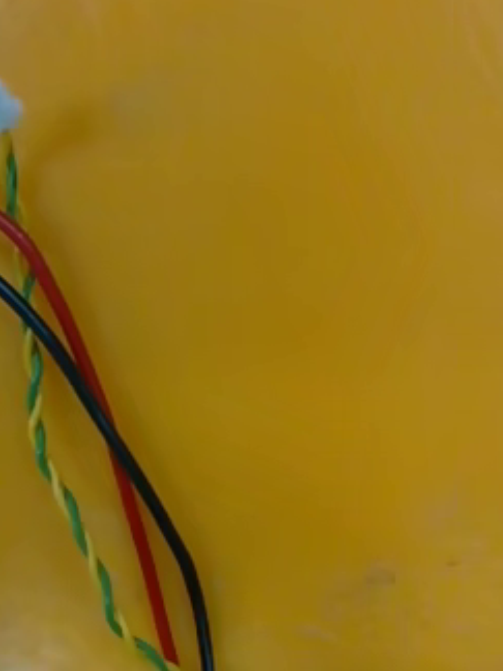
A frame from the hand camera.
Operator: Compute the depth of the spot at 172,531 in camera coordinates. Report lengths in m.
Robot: About 0.111 metres.
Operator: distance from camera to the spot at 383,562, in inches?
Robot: Depth: 4.4 inches.
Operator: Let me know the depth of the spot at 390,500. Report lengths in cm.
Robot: Its depth is about 11.0 centimetres.
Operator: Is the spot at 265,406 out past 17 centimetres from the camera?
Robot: no
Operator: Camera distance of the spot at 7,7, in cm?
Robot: About 10.1 centimetres from the camera.
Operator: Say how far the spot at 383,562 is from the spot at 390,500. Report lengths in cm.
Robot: Around 0.9 centimetres.
